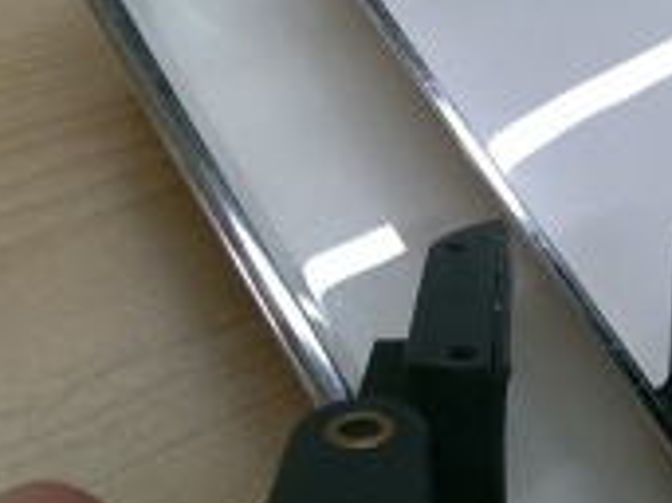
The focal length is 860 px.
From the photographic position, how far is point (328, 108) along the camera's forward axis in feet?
0.436

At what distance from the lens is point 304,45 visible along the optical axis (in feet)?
0.455

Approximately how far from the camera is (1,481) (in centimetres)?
10.9

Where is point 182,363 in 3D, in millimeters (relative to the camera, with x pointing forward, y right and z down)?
(118, -19, 15)

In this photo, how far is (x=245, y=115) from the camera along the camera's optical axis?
133 mm

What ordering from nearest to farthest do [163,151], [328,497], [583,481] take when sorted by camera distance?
[328,497], [583,481], [163,151]

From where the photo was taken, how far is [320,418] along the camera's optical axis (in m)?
0.070

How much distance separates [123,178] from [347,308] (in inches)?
1.66

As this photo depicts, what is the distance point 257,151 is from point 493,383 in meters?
0.062

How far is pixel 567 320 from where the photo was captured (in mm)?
108

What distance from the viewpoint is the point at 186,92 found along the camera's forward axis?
13.4cm

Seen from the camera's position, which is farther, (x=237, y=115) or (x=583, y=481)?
(x=237, y=115)

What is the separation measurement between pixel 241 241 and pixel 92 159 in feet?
0.139

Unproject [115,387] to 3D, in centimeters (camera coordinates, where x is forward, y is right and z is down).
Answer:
(11.6, -2.7, 1.7)

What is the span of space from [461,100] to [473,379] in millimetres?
69

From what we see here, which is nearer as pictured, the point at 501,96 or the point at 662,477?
the point at 662,477

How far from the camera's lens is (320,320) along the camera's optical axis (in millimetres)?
109

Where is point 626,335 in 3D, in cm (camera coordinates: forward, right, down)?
(11.6, 4.1, 1.2)

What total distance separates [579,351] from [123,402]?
0.058 meters

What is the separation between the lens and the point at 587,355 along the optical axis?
0.349ft

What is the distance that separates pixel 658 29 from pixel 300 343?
0.097 m

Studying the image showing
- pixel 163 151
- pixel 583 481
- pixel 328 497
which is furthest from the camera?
pixel 163 151

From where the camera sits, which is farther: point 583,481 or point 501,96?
point 501,96
